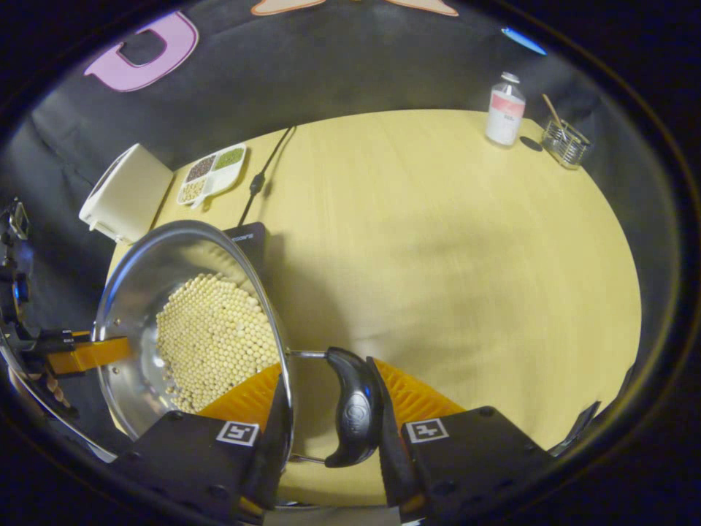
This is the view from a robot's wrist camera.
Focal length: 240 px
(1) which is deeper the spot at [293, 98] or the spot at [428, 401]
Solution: the spot at [293, 98]
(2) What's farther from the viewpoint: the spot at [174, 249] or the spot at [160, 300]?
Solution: the spot at [160, 300]
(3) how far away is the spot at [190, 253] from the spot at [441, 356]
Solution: 28.2 cm
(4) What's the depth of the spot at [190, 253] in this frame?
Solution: 18.8 cm
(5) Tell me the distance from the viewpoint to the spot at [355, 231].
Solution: 29.7 cm
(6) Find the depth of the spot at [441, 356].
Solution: 22.0 cm
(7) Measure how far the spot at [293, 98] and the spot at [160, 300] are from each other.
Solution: 46.4 cm
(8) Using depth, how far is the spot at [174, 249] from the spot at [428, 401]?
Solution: 24.5 cm
